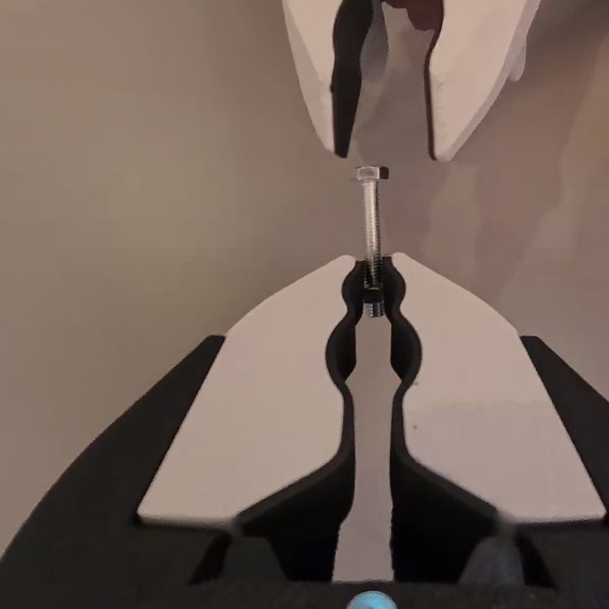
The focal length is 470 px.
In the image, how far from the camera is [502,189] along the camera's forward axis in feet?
0.836

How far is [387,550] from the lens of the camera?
249 millimetres

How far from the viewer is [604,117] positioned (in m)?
0.253

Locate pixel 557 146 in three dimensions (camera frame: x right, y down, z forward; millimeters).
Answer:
(149, -93, 254)

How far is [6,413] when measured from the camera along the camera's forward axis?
264 millimetres

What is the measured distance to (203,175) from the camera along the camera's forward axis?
0.265 metres

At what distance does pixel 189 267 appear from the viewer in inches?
10.35

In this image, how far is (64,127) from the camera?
270mm

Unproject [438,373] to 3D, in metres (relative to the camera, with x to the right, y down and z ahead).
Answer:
(0.025, 0.013, 0.083)

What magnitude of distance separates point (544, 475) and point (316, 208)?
0.213 meters

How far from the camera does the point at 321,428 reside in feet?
0.250

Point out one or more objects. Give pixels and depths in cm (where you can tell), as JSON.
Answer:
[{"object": "bolt", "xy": [372, 214], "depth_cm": 13.2}, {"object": "dark nut", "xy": [373, 297]}]

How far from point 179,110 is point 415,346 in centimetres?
22.7

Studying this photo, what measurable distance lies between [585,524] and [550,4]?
0.312 meters

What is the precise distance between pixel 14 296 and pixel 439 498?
0.261 meters
